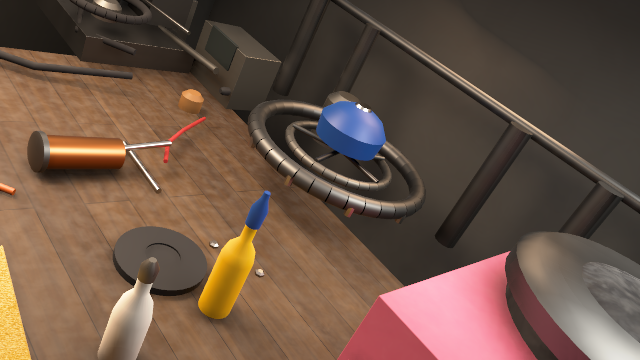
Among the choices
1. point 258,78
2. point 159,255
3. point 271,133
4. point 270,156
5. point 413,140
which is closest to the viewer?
point 159,255

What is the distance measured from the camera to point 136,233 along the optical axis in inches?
60.53

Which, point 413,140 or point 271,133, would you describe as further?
point 271,133

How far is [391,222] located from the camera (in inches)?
118.91

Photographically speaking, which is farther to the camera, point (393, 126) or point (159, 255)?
point (393, 126)

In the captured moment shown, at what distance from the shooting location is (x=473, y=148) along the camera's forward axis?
2660mm

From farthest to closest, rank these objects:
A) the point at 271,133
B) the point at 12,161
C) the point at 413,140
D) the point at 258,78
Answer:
1. the point at 271,133
2. the point at 413,140
3. the point at 258,78
4. the point at 12,161

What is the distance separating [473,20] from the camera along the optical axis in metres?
2.628

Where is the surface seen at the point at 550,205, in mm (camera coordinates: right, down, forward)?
(1040, 115, 2417)

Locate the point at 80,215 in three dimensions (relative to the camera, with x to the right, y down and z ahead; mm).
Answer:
(-686, 102, 1535)

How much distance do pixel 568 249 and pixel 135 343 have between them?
1064 millimetres

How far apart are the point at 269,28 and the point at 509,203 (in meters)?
2.008

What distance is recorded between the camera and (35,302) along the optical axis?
123.5 cm

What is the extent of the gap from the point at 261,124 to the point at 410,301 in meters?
1.082

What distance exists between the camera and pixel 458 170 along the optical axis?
2.721 metres

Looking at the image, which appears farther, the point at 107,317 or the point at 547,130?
the point at 547,130

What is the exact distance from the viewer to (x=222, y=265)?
1344 millimetres

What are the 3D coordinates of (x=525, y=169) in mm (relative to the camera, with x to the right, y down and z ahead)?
(954, -49, 2487)

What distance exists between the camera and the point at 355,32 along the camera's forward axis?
3132 millimetres

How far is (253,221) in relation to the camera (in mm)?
1297

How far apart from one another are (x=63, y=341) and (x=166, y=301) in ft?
0.916

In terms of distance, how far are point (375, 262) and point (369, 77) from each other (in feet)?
4.602

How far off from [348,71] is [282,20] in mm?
1077
